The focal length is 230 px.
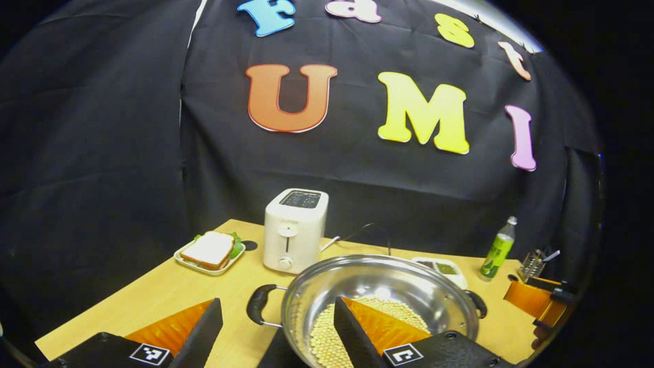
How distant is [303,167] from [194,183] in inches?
15.74

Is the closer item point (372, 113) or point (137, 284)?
point (137, 284)

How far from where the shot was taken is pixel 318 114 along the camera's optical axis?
692 mm

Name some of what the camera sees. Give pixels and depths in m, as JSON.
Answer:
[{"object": "white two-slot toaster", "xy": [294, 229], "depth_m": 0.404}, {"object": "small white tray", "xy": [217, 272], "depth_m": 0.356}]

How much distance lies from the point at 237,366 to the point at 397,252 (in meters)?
0.537

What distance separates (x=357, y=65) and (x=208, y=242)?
2.513 feet

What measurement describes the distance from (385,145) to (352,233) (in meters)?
0.359

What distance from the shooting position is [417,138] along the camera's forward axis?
2.335ft

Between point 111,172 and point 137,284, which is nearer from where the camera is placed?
point 137,284

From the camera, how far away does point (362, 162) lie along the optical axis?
72.5 cm

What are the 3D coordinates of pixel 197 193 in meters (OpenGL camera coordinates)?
(-0.461, -0.031, -0.696)

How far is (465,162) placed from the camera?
2.301ft

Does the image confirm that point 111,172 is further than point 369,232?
No

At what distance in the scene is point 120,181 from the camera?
0.435m

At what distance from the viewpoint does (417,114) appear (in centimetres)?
69.7

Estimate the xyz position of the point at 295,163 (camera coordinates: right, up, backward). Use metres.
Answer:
(-0.103, 0.078, -0.719)

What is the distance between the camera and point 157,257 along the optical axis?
556mm

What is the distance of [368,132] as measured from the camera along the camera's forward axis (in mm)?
709
